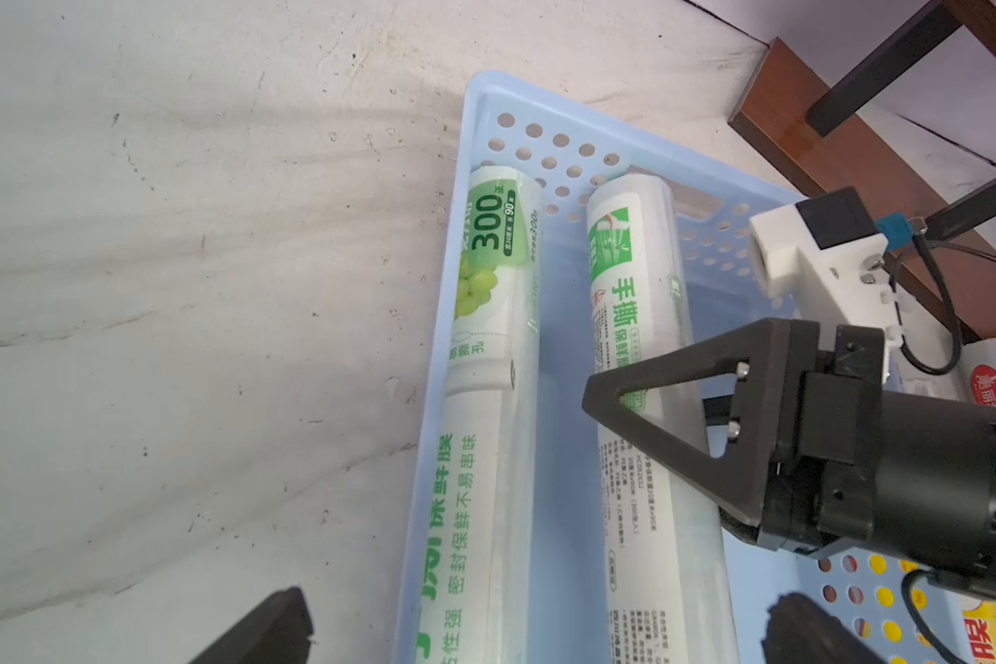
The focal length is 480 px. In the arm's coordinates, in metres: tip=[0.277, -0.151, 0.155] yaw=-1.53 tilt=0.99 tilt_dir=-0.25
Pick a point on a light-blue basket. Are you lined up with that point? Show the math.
Light-blue basket: pixel (524, 128)
Where the gripper would land if lowered vertically: (442, 610)
Offset right in the picture: about 0.014 m
Offset up in the picture: about 0.201 m
Picture right, in the arm's axes = (cos(yaw), sin(yaw)) = (cos(-1.53), sin(-1.53)) = (0.041, -0.999)
Picture up, in the arm's axes = (-sin(yaw), cos(yaw)) = (0.999, 0.041)
Move = offset right * picture right + offset up * picture up = 0.014 * (0.041, -0.999) + 0.201 * (0.999, 0.041) = (0.201, -0.006) m
Goal = tip + move = (0.277, -0.151) + (0.201, -0.006) = (0.478, -0.157) m
Length of the move = sqrt(0.201^2 + (-0.006)^2) = 0.201 m
Lined up (within 0.02 m)? 0.201 >= 0.02, so no
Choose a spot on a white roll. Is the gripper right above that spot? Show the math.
White roll: pixel (675, 652)
Where the gripper would land if lowered vertically: (442, 610)
Offset right in the picture: about 0.076 m
Offset up in the picture: about -0.012 m
Picture right, in the arm's axes = (cos(yaw), sin(yaw)) = (cos(-1.53), sin(-1.53)) = (0.041, -0.999)
Picture up, in the arm's axes = (-sin(yaw), cos(yaw)) = (0.999, 0.041)
Move = offset right * picture right + offset up * picture up = 0.076 * (0.041, -0.999) + (-0.012) * (0.999, 0.041) = (-0.009, -0.076) m
Goal = tip + move = (0.277, -0.151) + (-0.009, -0.076) = (0.268, -0.227) m
Length of the move = sqrt((-0.009)^2 + (-0.076)^2) = 0.077 m
Lined up (within 0.02 m)? 0.077 >= 0.02, so no
